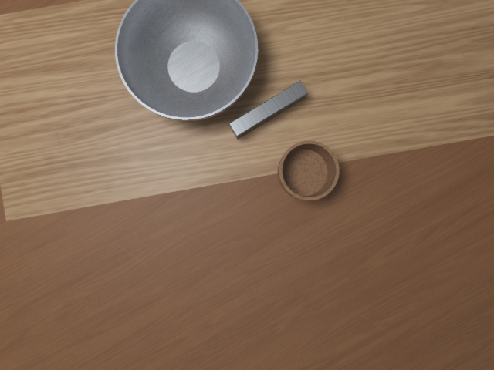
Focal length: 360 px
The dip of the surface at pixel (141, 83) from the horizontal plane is 48°.
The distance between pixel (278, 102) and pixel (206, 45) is 0.110 metres.
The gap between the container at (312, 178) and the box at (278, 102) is 0.041 metres.
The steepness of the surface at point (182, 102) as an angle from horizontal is 33°.
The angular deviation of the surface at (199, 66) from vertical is 90°.
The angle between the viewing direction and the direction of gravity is 2°.
